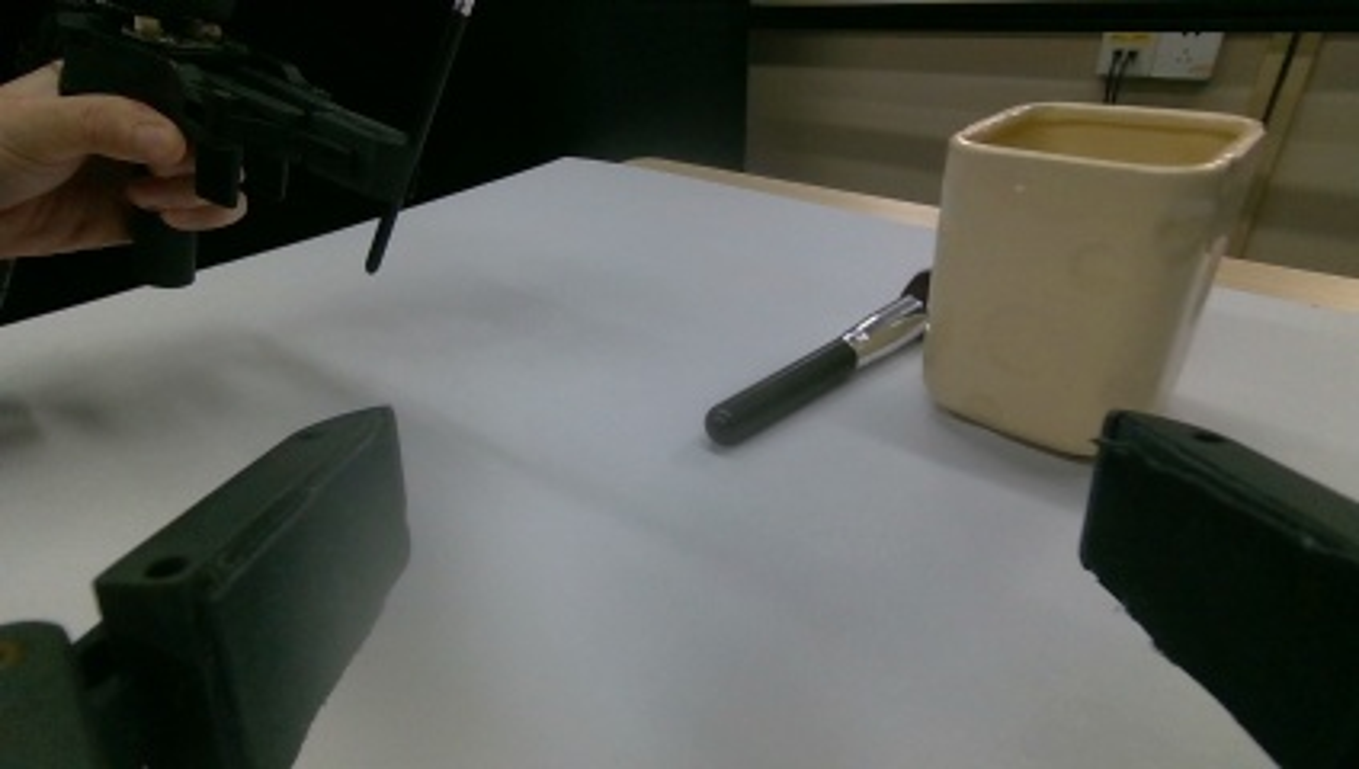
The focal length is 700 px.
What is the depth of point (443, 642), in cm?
21.1
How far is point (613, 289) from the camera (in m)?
0.42
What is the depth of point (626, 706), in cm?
18.8
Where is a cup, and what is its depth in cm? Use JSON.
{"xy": [1091, 200], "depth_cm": 20.8}
